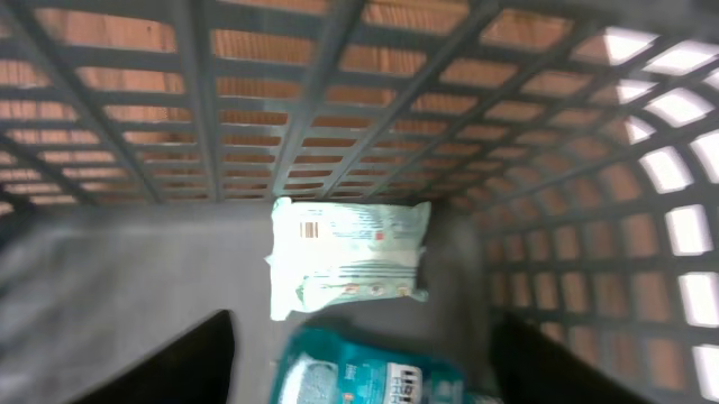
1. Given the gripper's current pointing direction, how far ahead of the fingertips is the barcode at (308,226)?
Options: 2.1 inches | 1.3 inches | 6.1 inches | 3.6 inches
6.1 inches
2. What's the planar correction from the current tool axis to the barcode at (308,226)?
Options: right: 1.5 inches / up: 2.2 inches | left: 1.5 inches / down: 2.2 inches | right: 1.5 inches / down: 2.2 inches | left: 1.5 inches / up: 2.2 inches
left: 1.5 inches / down: 2.2 inches
